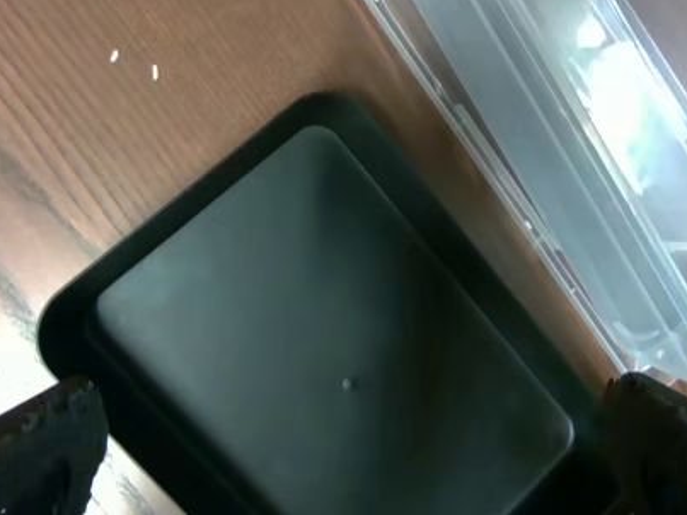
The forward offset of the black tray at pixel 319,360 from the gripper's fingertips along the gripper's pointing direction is 6.5 in.
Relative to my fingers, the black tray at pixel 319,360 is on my left.
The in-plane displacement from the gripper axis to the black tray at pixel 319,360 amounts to 0.7 in left and 5.3 in down.
